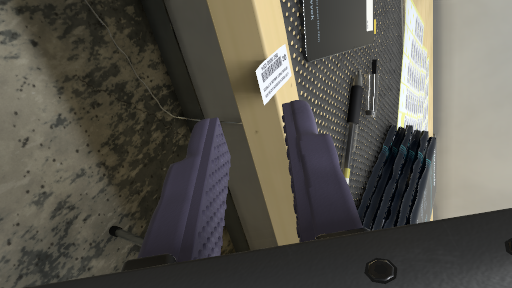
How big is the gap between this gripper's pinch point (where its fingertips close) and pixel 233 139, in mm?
1042

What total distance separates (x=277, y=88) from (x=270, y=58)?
1.8 cm

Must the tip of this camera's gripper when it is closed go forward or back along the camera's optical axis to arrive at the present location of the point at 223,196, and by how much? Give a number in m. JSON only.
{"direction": "back", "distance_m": 0.022}

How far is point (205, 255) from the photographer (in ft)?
0.321

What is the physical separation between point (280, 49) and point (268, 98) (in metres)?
0.031

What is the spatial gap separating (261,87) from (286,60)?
34mm

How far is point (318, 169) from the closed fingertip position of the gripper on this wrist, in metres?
0.054

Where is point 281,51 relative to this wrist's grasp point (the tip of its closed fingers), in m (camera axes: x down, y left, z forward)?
(-0.047, -0.015, 0.059)

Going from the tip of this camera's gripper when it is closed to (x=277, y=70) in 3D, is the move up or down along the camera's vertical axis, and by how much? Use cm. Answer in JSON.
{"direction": "up", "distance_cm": 3.6}

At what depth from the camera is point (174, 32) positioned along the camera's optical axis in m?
1.059

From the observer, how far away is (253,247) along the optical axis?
4.869 feet

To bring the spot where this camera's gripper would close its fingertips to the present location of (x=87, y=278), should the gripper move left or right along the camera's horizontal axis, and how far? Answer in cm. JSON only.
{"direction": "left", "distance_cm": 3.1}

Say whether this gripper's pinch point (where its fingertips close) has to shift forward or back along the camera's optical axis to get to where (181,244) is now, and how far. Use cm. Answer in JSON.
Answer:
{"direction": "back", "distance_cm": 6.1}

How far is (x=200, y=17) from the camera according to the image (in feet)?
3.254

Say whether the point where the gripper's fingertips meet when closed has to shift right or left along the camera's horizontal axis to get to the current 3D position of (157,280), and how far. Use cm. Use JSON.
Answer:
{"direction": "left", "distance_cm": 1.7}

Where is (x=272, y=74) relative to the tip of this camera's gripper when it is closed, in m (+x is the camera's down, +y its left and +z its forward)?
(-0.033, -0.009, 0.052)

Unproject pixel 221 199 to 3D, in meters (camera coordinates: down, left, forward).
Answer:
(0.019, 0.012, 0.126)

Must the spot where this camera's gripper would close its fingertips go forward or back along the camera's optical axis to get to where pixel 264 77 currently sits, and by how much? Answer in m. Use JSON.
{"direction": "forward", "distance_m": 0.044}

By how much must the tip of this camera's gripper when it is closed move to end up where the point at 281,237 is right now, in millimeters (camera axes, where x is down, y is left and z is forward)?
(76, -20, 129)

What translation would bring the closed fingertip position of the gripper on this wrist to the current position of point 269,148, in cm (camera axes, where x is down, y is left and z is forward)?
(0.8, -0.9, 8.3)
